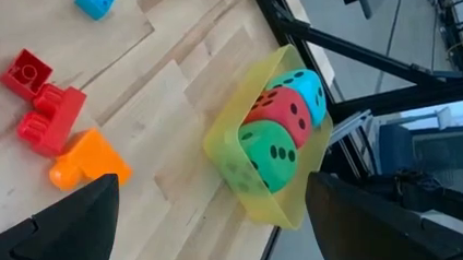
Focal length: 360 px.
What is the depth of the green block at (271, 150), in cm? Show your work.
True span ≈ 9.2 cm
Edges: (254, 122), (289, 180)
Span in pixels = √((289 - 254)² + (180 - 122)²) = 68 px
Depth = focal length · true span / span in pixels = 360 · 9.2 / 68 = 48.7 cm
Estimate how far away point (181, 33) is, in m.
0.503
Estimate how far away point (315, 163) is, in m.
0.592
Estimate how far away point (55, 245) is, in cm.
6.5
